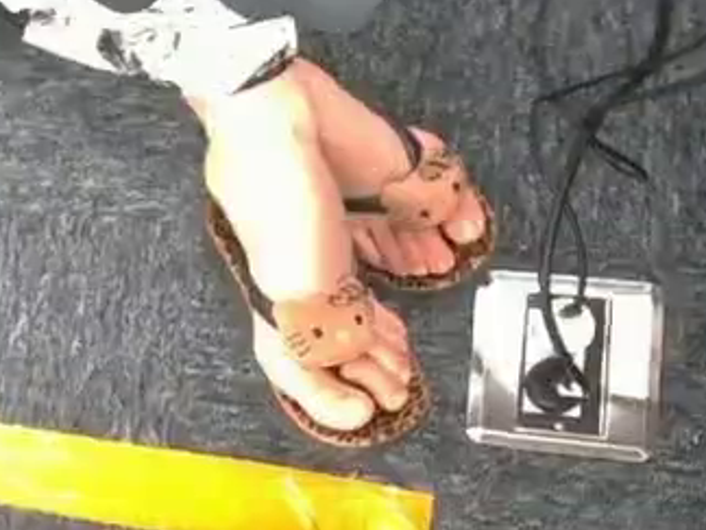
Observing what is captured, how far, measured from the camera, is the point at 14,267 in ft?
2.337

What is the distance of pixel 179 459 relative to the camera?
68.8 centimetres

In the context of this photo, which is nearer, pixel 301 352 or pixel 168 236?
pixel 301 352

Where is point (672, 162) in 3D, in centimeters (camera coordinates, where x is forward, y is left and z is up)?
(69.9, -21.2, 6.9)

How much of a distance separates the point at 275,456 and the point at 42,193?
27.7 centimetres

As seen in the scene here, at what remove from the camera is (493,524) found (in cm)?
67.5

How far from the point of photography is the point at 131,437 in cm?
69.1

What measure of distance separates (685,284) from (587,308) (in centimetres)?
6.5

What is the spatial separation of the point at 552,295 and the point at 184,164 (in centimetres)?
28.4

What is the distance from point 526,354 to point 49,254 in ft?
1.194

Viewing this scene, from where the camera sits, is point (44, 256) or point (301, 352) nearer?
point (301, 352)

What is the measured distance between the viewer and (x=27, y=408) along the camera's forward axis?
697mm

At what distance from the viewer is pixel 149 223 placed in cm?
71.1

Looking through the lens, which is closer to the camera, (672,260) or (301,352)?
(301,352)

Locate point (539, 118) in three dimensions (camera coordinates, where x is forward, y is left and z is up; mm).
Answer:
(707, -127, 103)

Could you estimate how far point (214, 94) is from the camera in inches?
20.80

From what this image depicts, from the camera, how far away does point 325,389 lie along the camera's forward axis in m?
0.531

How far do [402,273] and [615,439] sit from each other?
18.4 cm

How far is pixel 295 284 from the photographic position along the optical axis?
1.751 ft

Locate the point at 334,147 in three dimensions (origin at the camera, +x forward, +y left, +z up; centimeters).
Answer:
(60.8, 1.4, 7.5)

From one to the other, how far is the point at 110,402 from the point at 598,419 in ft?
1.142
